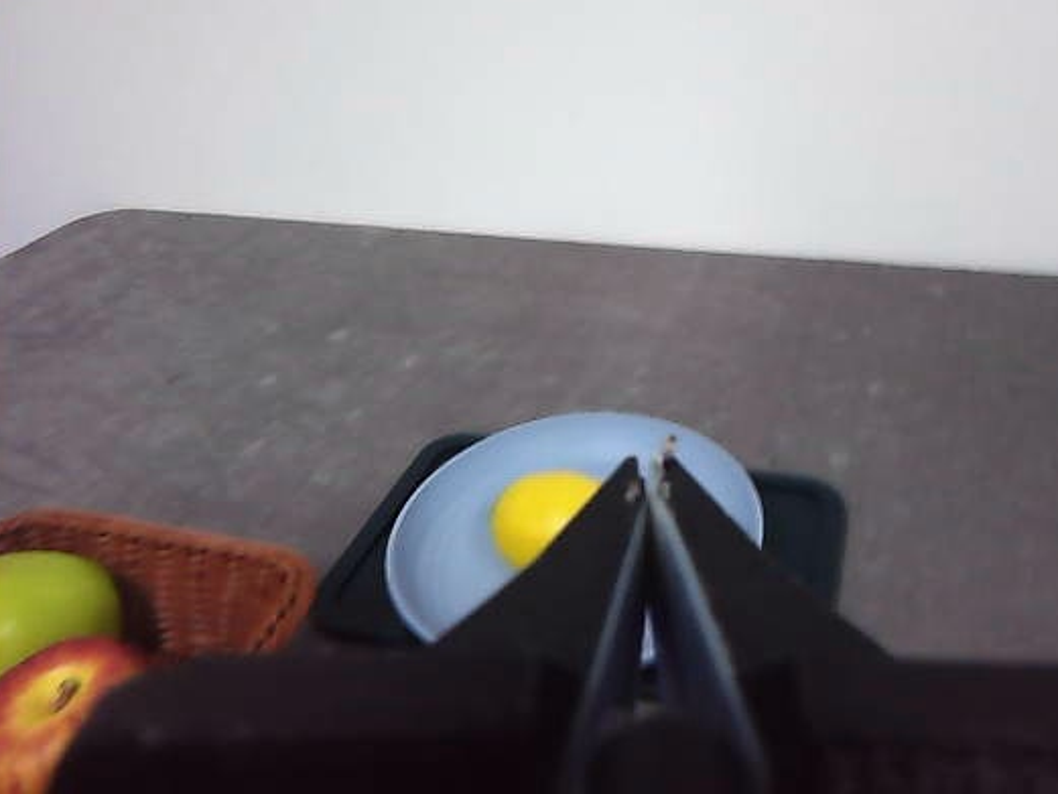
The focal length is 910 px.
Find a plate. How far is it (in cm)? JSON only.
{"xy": [445, 569], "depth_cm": 49.0}
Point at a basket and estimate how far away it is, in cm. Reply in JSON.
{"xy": [202, 591], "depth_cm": 45.3}
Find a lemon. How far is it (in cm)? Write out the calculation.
Position in the image: (537, 508)
Opposite edges: (498, 545), (571, 472)
Span in pixels = √((571 - 498)² + (545 - 472)²) = 103 px
Actual span ≈ 5.2 cm
Distance from the camera = focal length × actual span / span in pixels = 910 × 5.2 / 103 = 45.9 cm
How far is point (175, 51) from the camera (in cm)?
90.4
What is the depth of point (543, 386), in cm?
66.0
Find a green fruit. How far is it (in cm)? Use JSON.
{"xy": [45, 596], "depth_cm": 41.2}
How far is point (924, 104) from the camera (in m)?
0.735
